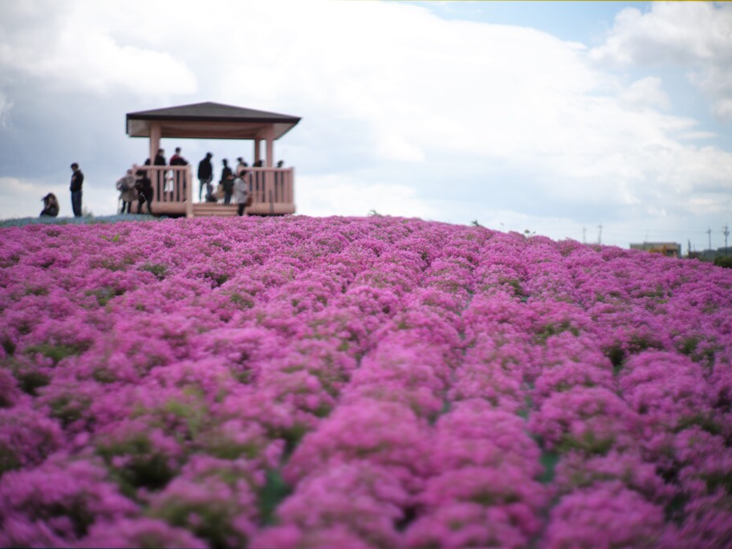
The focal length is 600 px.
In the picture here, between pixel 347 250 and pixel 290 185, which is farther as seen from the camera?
pixel 290 185

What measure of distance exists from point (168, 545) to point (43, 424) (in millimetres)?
2913

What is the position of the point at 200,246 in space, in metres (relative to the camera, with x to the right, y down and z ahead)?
(-4.24, -0.71, 15.26)

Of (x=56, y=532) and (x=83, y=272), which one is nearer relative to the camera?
(x=56, y=532)

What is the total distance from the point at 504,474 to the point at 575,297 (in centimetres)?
840

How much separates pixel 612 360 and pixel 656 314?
2.87 meters

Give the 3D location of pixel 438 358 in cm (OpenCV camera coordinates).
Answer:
(104, 120, 864)

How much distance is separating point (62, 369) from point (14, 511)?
2776 millimetres

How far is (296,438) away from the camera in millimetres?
6680

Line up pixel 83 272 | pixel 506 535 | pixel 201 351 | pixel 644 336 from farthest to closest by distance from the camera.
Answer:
pixel 83 272 → pixel 644 336 → pixel 201 351 → pixel 506 535

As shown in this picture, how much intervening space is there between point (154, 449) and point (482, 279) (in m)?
9.47

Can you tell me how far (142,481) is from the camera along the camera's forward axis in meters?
6.29

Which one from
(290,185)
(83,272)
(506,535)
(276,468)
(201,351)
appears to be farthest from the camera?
(290,185)

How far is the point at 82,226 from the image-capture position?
18.7 meters

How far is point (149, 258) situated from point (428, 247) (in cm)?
730

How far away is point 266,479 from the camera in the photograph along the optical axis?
6077mm

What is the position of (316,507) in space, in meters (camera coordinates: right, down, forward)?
(-0.43, 2.01, 5.16)

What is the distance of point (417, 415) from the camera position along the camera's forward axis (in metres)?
6.92

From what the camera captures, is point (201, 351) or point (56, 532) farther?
point (201, 351)

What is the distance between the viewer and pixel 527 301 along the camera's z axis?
42.0ft

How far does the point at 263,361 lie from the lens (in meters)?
8.34

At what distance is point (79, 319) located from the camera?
10155 mm

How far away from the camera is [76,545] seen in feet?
17.7
